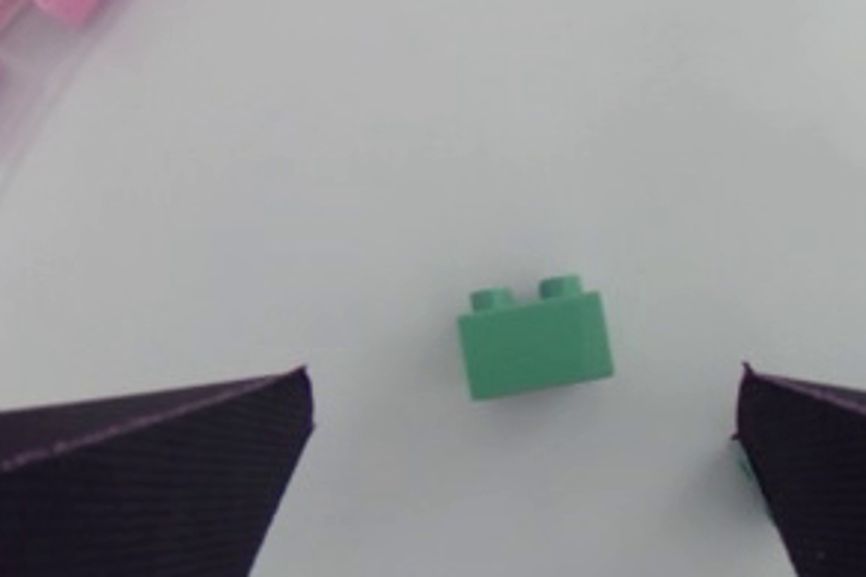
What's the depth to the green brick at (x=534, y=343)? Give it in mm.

~143 millimetres

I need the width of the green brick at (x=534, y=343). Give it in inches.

~0.7 inches

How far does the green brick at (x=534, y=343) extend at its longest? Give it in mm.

~31 millimetres

